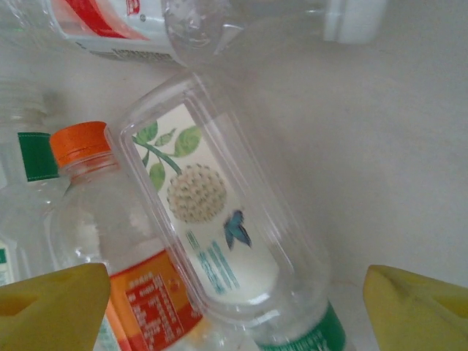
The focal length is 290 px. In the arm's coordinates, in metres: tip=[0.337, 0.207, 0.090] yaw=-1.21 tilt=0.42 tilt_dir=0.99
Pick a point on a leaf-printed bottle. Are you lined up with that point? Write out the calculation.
Leaf-printed bottle: pixel (254, 266)
Going straight down, the gripper lands at: (243, 264)
Error right in the picture ≈ 0.004 m
Error up in the picture ≈ 0.000 m
Picture right, in the arm's axes = (cos(yaw), sin(yaw)) = (cos(-1.21), sin(-1.21)) = (0.353, -0.936)
Picture up, in the arm's axes = (-sin(yaw), cos(yaw)) = (0.936, 0.353)
Move = error right × picture right + error up × picture up = 0.004 × (0.353, -0.936) + 0.000 × (0.936, 0.353) = (0.001, -0.004) m
Target = tip + move = (0.337, 0.207) + (0.001, -0.004) = (0.338, 0.203) m
Length of the move = √(0.001² + (-0.004)²) = 0.004 m
Lined up (within 0.02 m)? 0.004 < 0.02, so yes
